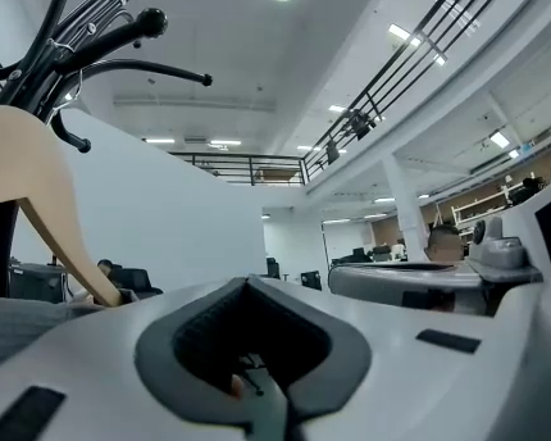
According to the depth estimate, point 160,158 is 2.31 metres from the camera.
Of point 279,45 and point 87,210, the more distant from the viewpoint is point 279,45.
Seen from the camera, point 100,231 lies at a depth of 1.70 metres.
